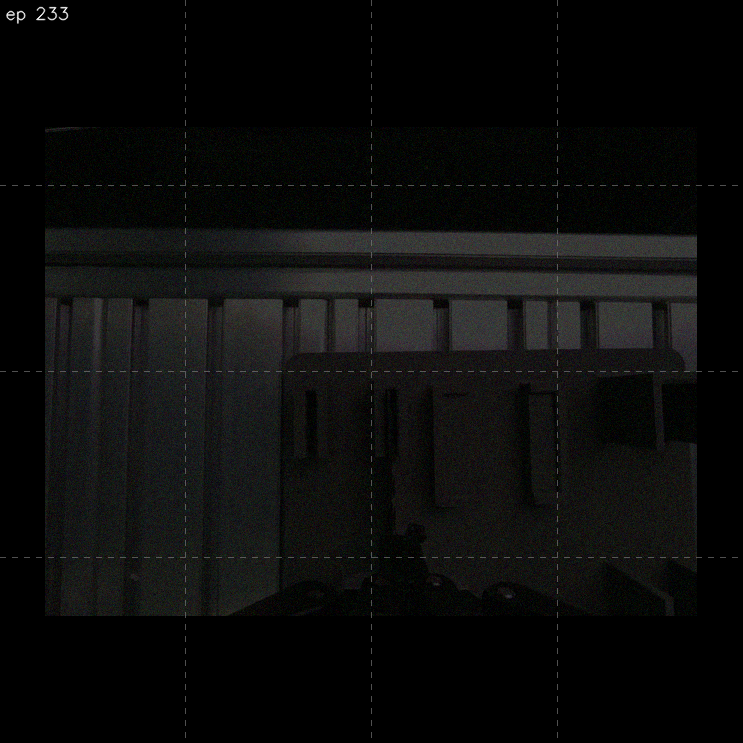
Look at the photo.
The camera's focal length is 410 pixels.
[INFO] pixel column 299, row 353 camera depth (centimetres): 20.4
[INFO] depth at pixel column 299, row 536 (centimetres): 20.2
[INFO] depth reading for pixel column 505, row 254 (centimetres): 21.4
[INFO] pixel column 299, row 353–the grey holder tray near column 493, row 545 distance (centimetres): 13.8
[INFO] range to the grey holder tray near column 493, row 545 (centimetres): 20.2
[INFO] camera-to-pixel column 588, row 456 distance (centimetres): 20.5
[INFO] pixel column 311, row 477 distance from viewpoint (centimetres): 20.3
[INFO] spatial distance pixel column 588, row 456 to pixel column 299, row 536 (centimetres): 15.2
